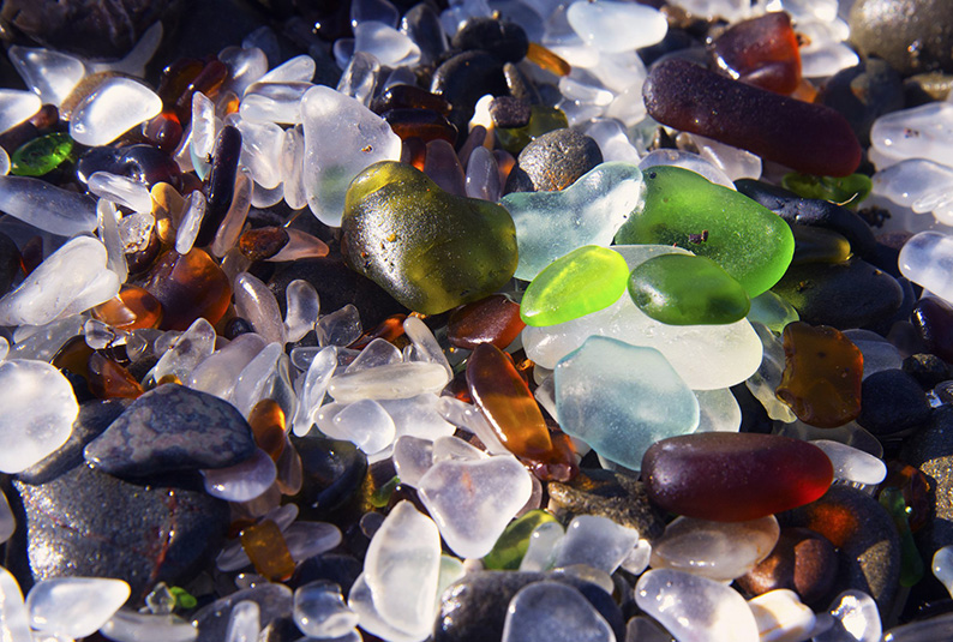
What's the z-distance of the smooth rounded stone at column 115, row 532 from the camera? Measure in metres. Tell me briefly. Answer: Depth: 0.101 meters.
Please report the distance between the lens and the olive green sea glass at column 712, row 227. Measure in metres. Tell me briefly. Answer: Looks like 0.121 meters.
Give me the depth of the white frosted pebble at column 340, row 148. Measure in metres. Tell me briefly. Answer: About 0.127 meters from the camera.
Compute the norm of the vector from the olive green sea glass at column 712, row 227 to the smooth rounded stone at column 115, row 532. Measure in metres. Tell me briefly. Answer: Roughly 0.075 meters in a straight line.
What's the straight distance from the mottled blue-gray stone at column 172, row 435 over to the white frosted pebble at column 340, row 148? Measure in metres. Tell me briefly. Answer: Around 0.043 meters.
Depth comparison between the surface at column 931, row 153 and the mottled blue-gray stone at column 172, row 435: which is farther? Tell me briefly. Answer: That would be the surface at column 931, row 153.
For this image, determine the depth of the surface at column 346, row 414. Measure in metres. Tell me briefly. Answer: 0.111 meters.
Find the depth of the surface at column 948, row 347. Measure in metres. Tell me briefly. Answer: It's roughly 0.126 meters from the lens.
